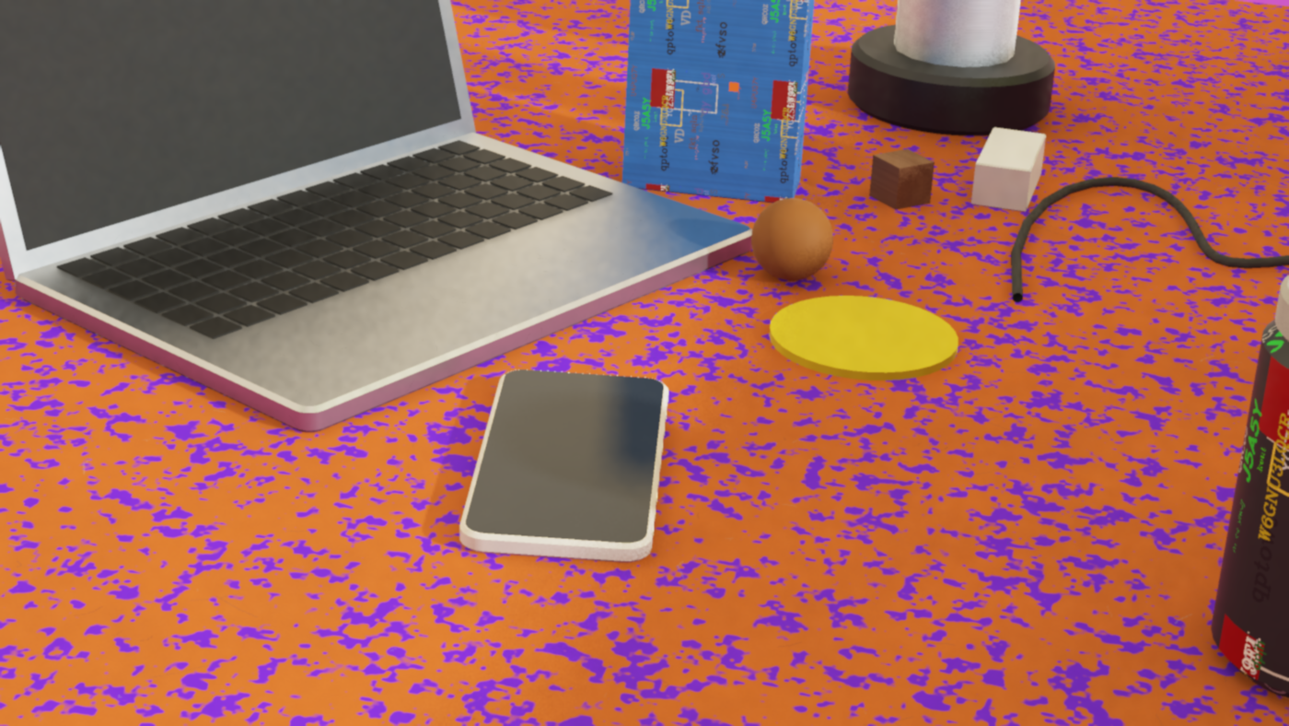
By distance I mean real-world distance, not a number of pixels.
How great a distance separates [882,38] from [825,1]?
0.209 meters

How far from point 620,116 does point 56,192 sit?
379 millimetres

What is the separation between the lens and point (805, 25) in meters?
1.148

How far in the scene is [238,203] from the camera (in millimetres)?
1118

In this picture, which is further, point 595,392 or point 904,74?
point 904,74

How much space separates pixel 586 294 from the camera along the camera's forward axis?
1.036 meters

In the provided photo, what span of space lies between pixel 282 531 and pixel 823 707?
8.78 inches

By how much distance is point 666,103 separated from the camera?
1.178 metres

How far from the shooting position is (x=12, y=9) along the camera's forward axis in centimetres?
102.0

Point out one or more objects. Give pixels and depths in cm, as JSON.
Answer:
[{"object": "laptop", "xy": [302, 200], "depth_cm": 112.6}, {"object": "ball", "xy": [792, 239], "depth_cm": 107.0}]

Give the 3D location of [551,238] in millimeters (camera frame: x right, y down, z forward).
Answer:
(-45, -61, 1098)

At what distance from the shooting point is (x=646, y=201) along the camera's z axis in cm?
115.1

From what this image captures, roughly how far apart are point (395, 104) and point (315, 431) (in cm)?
31.8

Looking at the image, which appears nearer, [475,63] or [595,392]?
[595,392]

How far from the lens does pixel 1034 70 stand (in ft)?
4.306

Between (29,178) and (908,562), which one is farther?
(29,178)

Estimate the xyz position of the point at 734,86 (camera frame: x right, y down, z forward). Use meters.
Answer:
(0.047, -0.144, 1.168)

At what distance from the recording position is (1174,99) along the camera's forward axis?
1.390 meters
